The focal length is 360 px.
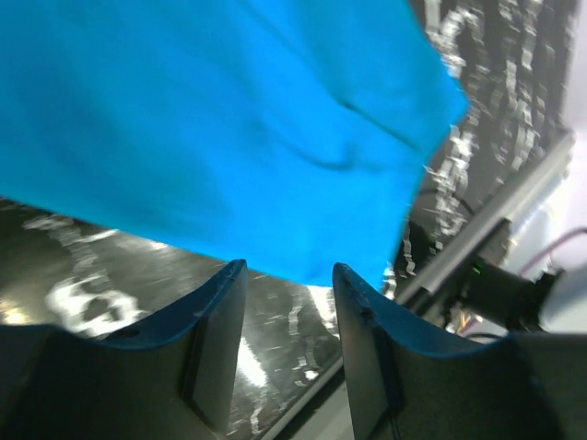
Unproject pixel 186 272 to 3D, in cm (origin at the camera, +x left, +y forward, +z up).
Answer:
(5.9, 19.7, -2.9)

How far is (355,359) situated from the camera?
0.345 feet

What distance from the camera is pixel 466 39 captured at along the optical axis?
0.292 meters

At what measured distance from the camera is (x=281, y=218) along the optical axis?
0.224m

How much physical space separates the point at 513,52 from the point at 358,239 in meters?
0.252

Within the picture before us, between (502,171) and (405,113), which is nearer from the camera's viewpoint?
(405,113)

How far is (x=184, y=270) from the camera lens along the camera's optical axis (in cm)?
19.6

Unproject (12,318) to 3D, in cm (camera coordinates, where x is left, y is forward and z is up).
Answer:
(12.0, 15.1, -4.2)

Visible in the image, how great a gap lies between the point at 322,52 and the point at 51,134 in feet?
0.471

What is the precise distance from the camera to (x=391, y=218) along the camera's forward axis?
0.984 ft

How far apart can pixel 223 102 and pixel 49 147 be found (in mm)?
77

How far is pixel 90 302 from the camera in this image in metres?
0.170

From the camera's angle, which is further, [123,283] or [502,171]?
[502,171]

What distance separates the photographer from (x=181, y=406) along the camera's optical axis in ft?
0.218

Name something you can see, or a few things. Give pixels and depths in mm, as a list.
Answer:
- turquoise cloth [228,119]: 181 mm

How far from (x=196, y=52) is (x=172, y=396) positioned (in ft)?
0.474

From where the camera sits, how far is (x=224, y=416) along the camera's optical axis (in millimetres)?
109

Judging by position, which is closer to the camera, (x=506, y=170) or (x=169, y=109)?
(x=169, y=109)
